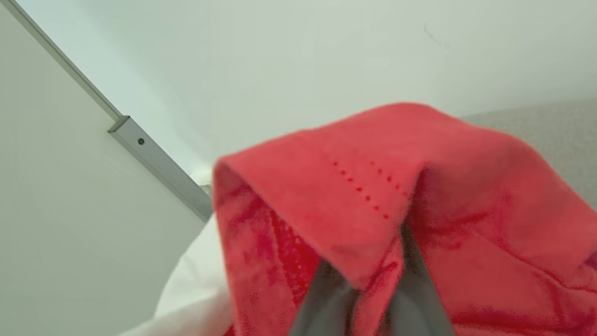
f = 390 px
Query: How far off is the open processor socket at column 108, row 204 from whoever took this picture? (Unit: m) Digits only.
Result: Can't see any open processor socket.
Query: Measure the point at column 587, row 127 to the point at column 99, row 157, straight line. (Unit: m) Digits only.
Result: 0.746
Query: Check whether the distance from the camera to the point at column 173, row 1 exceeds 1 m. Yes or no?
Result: No.
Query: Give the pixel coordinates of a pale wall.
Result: column 373, row 0
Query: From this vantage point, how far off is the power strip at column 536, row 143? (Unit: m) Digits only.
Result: Not visible.
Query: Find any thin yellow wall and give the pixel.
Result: Not in frame.
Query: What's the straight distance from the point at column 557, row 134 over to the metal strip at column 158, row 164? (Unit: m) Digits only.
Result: 0.759
